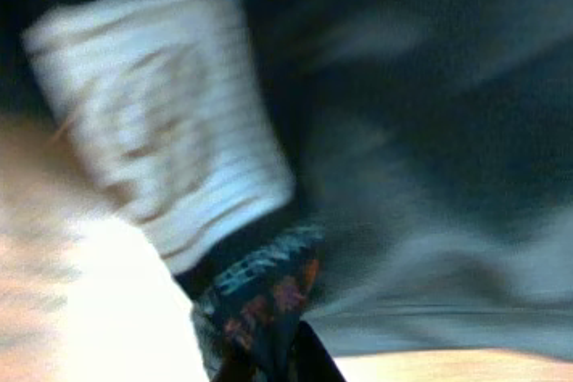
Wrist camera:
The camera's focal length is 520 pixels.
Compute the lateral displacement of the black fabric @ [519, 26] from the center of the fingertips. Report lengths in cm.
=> 5 cm right
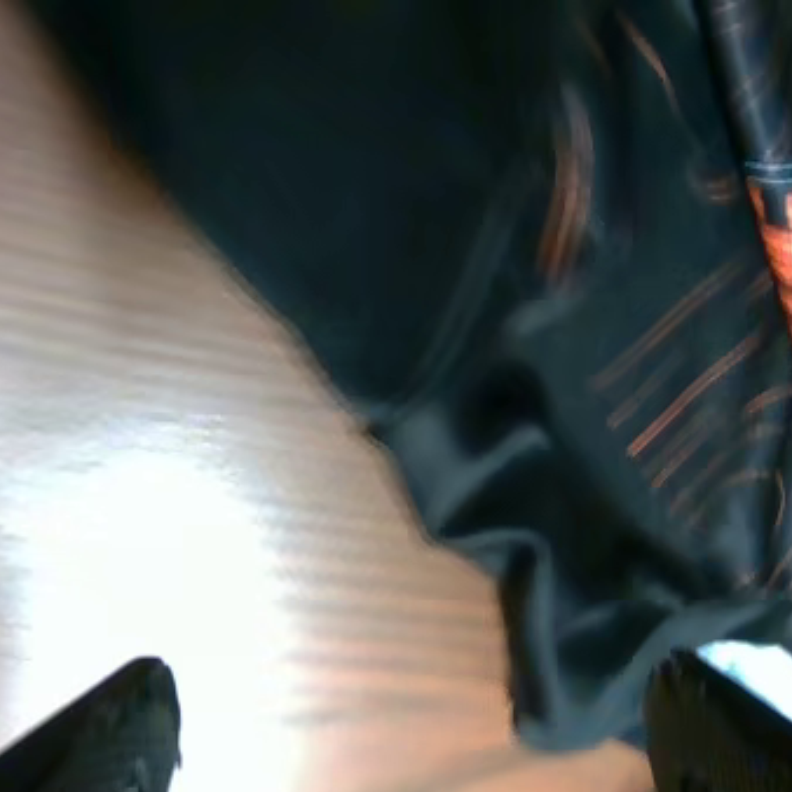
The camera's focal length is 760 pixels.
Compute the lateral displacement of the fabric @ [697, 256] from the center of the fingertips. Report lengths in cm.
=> 7 cm right
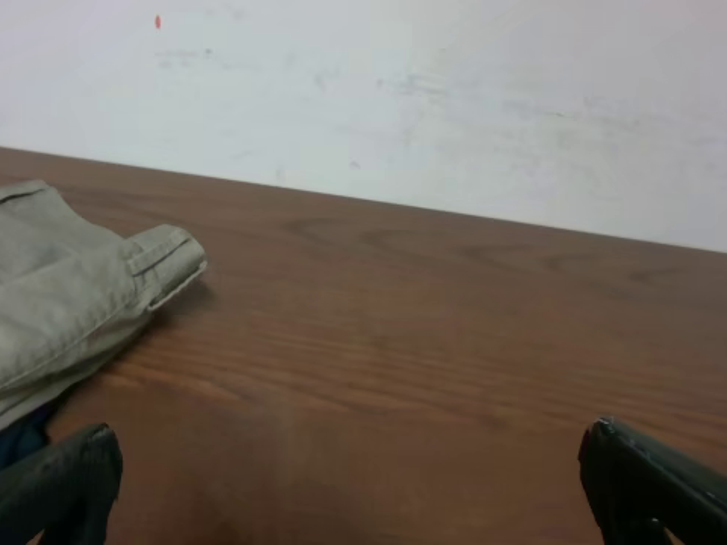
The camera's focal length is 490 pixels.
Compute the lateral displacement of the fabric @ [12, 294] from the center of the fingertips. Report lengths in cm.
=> 18 cm left
